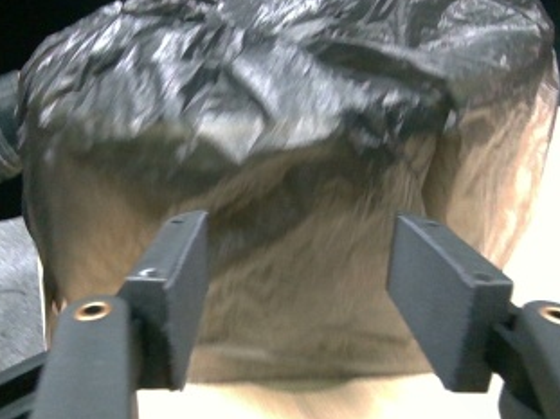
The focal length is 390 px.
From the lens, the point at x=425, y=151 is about 0.130 meters away.
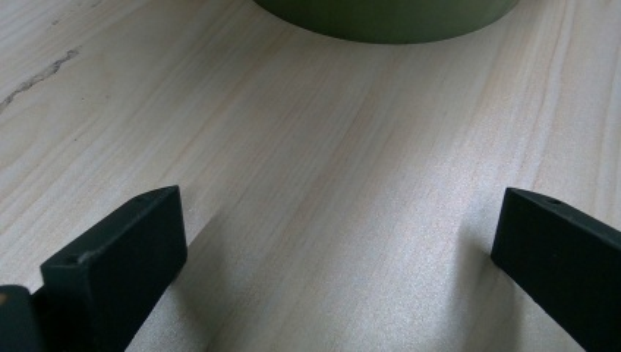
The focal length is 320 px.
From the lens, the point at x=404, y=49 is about 0.138 meters away.
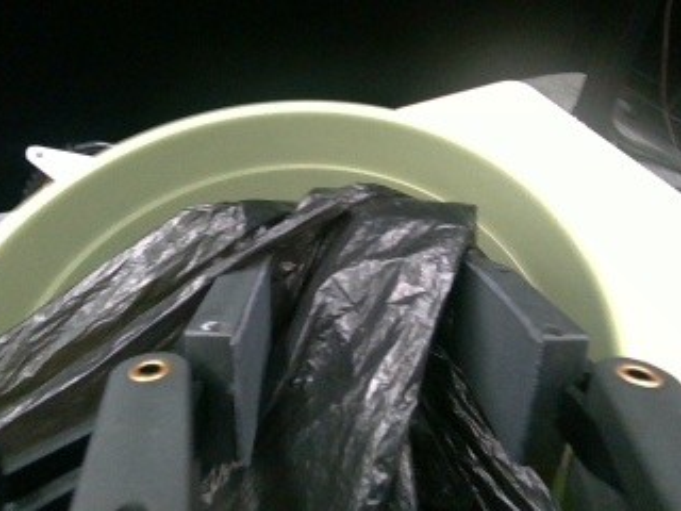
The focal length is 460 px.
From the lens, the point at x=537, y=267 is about 0.171 meters away.
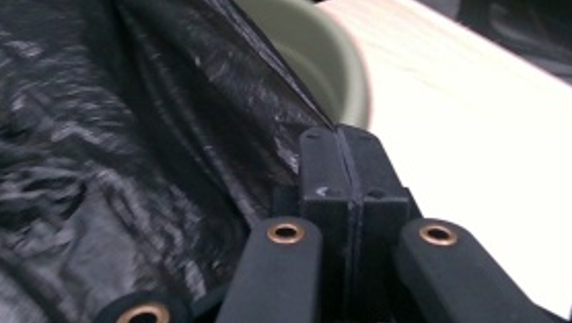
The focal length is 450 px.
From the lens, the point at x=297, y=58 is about 0.237 meters away.
